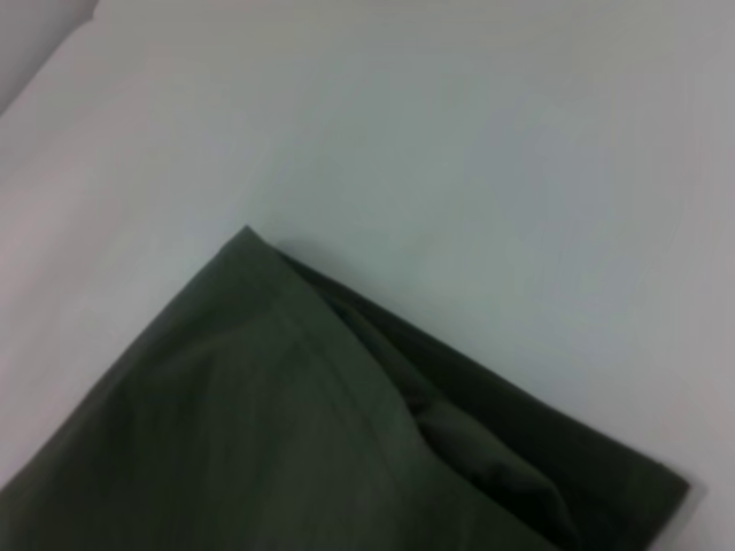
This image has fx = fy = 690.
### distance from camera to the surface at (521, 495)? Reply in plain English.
The surface at (521, 495) sits 23.1 cm from the camera.

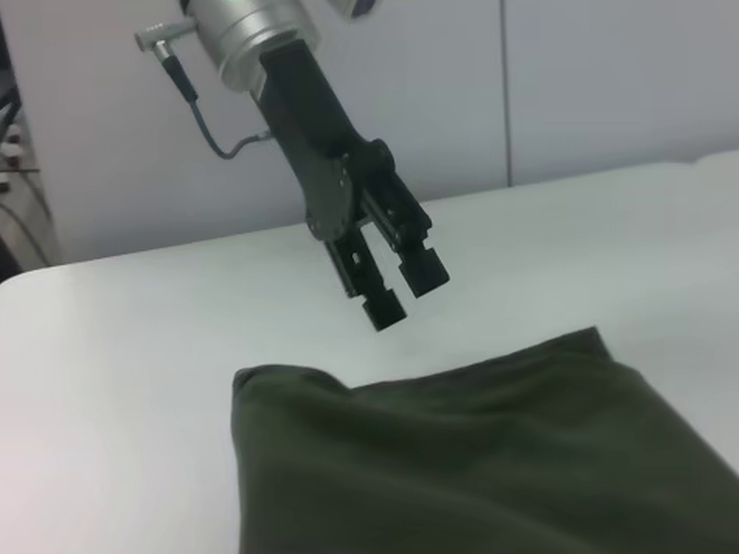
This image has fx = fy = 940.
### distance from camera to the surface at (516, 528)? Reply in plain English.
The surface at (516, 528) sits 40.2 cm from the camera.

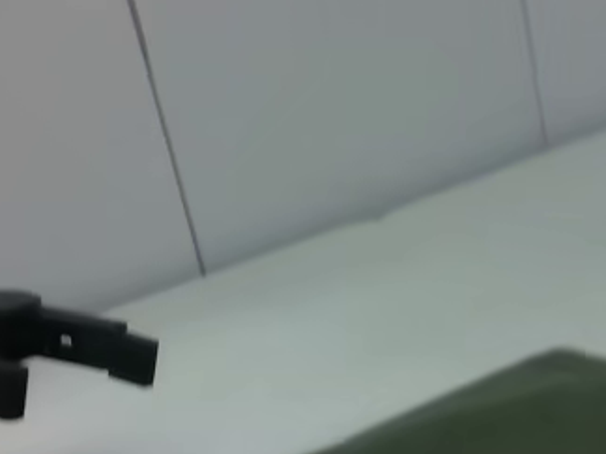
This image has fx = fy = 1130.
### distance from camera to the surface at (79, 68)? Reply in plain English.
The surface at (79, 68) sits 92.0 cm from the camera.

